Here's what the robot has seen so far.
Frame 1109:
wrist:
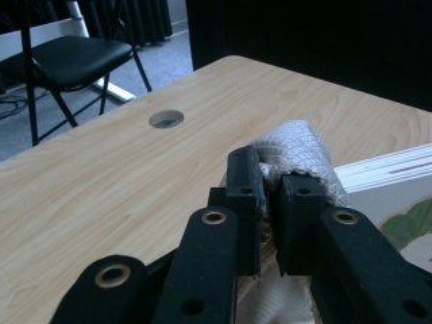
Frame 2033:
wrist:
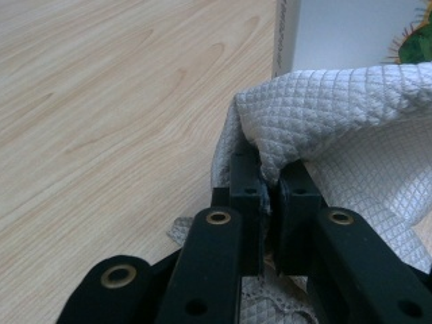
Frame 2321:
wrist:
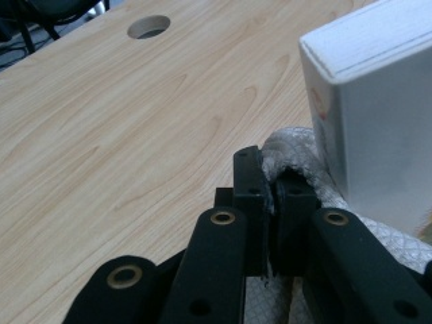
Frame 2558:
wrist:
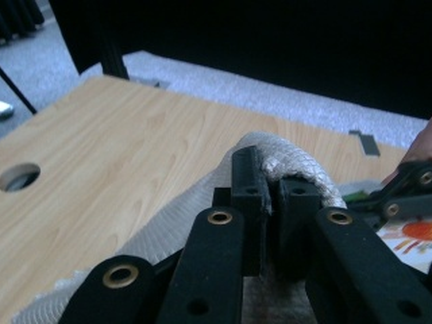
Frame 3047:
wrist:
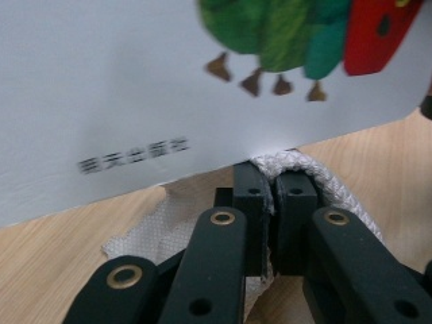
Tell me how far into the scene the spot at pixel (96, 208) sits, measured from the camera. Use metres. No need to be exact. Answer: 0.24 m
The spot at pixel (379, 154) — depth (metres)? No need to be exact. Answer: 0.26 m
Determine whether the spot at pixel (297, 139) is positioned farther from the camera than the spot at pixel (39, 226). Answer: No
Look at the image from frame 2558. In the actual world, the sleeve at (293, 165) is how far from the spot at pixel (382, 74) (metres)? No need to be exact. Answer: 1.20 m
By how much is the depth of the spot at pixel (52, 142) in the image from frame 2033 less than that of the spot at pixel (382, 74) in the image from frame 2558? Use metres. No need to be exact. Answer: 0.88 m
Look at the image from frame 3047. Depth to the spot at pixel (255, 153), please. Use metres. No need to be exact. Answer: 0.09 m
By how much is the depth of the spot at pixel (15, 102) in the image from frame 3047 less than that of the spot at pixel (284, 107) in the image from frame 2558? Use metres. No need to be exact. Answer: 1.23 m
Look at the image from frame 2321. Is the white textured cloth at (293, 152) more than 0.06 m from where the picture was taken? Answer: Yes
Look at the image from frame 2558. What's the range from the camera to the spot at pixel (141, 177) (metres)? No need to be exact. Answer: 0.38 m
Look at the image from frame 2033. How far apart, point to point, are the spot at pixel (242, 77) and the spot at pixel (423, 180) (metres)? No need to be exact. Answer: 0.14 m
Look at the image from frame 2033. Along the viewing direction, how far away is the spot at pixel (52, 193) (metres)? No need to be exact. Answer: 0.16 m
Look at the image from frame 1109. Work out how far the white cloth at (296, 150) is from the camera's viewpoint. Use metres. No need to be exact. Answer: 0.09 m
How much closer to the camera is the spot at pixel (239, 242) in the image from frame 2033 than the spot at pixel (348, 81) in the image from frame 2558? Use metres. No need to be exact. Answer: 1.07 m
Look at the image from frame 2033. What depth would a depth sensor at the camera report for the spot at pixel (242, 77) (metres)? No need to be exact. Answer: 0.21 m
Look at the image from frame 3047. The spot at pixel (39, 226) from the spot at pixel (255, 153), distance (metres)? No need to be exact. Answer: 0.21 m
